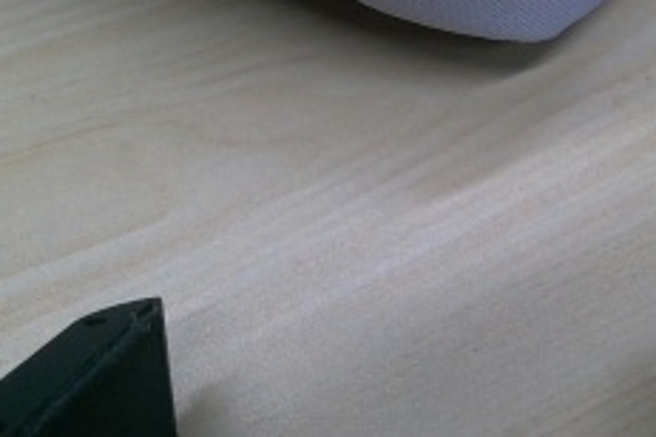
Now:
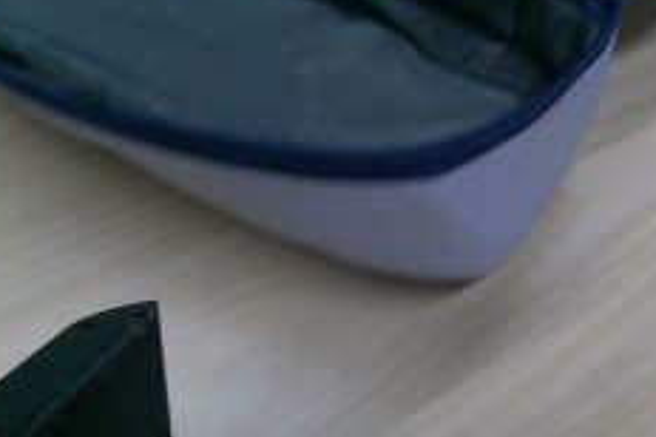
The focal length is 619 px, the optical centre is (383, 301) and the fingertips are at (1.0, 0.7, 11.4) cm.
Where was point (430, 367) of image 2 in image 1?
[466, 151]
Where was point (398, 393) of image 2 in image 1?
[428, 174]
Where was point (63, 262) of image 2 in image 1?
[51, 22]
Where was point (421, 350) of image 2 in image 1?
[459, 132]
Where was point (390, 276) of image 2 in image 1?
[434, 43]
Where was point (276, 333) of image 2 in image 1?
[290, 103]
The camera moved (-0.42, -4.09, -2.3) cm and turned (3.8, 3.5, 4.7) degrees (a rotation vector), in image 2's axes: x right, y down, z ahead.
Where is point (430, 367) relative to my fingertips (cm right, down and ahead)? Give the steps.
Same point in image 1: (466, 151)
Lens distortion: small
With the camera's turn undone = (466, 151) rotated by (-3.8, -3.5, -4.7) degrees = (416, 190)
Disparity in y = 190 - 367 = -177 px
Pixels from centre = 190 - 301 = -111 px
Depth = (focal length * move down - pixels from centre * move ahead) / disparity = (619 * (-4.09) - (-111) * (-2.3)) / (-177) = (-2531.71 - 255.3) / (-177) = -2787.01 / (-177) = 15.7 cm
Right of the camera = (x - centre x) * depth / focal length = (430 - 383) * 15.7 / 619 = 1.2 cm
Down from the camera = (y - centre y) * depth / focal length = (367 - 301) * 15.7 / 619 = 1.7 cm
Offset = (right, down, depth) - fingertips = (1.2, 1.7, 15.7) - (1.0, 0.7, 11.4) = (0.2, 1.0, 4.3) cm
Between the fingers? no
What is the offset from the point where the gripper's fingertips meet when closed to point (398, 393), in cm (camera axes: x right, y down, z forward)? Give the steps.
Same point in image 1: (428, 174)
Lens distortion: small
With the camera's turn undone = (428, 174) rotated by (-3.8, -3.5, -4.7) degrees = (381, 215)
Disparity in y = 215 - 393 = -178 px
Pixels from centre = 215 - 301 = -86 px
Depth = (focal length * move down - pixels from centre * move ahead) / disparity = (619 * (-4.09) - (-86) * (-2.3)) / (-178) = (-2531.71 - 197.8) / (-178) = -2729.51 / (-178) = 15.3 cm
Right of the camera = (x - centre x) * depth / focal length = (398 - 383) * 15.3 / 619 = 0.4 cm
Down from the camera = (y - centre y) * depth / focal length = (393 - 301) * 15.3 / 619 = 2.3 cm
Offset = (right, down, depth) - fingertips = (0.4, 2.3, 15.3) - (1.0, 0.7, 11.4) = (-0.6, 1.6, 3.9) cm
Between the fingers? no
